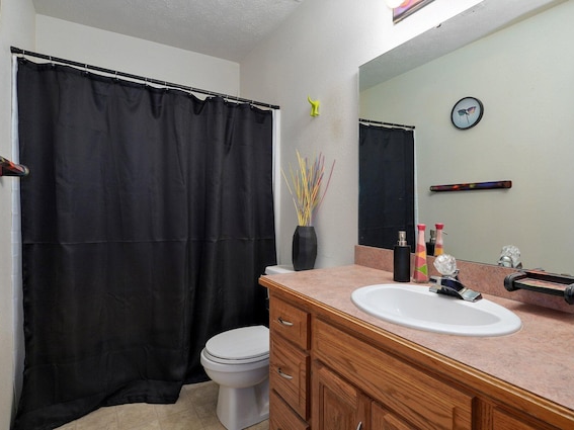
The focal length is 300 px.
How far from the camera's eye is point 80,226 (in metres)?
1.72

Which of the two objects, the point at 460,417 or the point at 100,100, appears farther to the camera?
the point at 100,100

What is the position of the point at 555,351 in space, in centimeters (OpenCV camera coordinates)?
(55, 28, 61)

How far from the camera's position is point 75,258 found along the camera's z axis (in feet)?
5.57

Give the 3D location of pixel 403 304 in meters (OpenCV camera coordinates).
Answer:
(0.42, 0.32, 1.09)

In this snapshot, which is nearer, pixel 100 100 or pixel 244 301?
pixel 100 100

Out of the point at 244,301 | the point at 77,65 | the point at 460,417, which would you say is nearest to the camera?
the point at 460,417

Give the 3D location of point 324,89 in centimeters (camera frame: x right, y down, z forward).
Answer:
(23, -76, 183)

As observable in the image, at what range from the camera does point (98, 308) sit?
177 centimetres

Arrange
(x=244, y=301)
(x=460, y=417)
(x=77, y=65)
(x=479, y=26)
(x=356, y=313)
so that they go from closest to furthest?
(x=460, y=417)
(x=356, y=313)
(x=479, y=26)
(x=77, y=65)
(x=244, y=301)

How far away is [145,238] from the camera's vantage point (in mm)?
1886

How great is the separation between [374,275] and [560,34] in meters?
1.04

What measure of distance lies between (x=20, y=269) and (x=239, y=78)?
7.41ft

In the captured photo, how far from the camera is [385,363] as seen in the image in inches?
29.1

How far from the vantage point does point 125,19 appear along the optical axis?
2.20 metres

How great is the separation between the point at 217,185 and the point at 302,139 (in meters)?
0.65

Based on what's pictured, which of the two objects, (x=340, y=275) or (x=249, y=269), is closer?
(x=340, y=275)

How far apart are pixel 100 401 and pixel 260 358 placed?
40.1 inches

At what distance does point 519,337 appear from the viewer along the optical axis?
679 millimetres

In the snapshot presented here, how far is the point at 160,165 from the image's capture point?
6.35 ft

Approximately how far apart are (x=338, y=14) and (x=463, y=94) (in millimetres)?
930

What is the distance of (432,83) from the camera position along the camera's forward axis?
1287 millimetres

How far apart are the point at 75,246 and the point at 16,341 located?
0.53 meters
